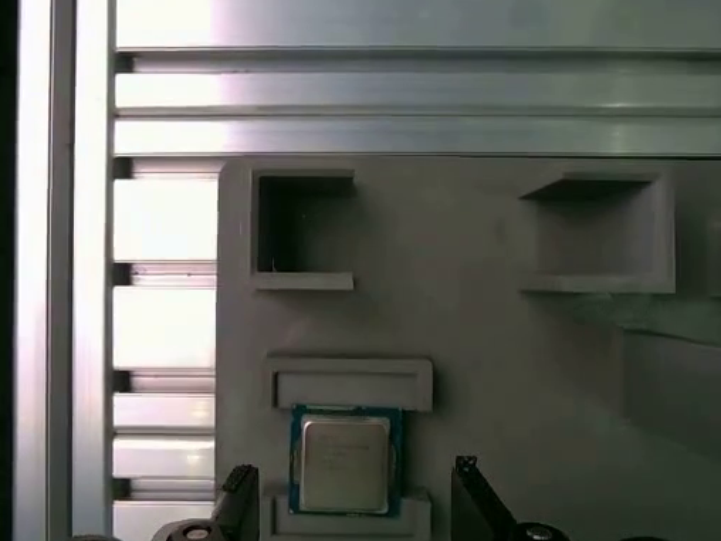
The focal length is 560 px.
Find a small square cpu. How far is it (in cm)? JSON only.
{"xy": [347, 449], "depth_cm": 18.7}
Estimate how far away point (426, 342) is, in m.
0.200
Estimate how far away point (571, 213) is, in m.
0.201
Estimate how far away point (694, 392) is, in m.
0.157
